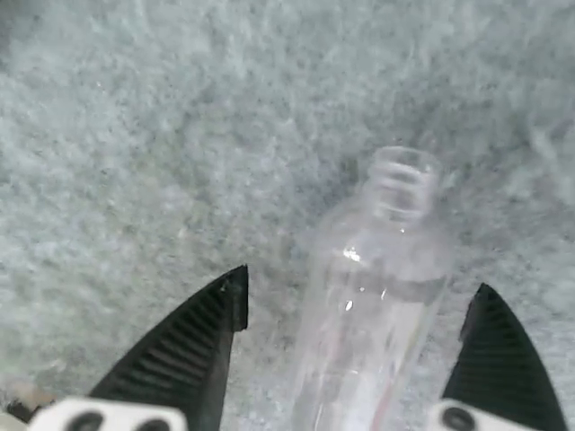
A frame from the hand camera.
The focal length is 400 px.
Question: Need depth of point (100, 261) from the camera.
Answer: Approximately 16.8 cm.

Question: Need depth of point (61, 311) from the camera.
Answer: Approximately 18.5 cm.

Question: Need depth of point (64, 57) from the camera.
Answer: Approximately 12.9 cm.

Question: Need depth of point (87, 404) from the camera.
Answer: Approximately 7.4 cm.

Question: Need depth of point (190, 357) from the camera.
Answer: Approximately 9.4 cm.

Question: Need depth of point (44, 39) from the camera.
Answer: Approximately 12.7 cm.

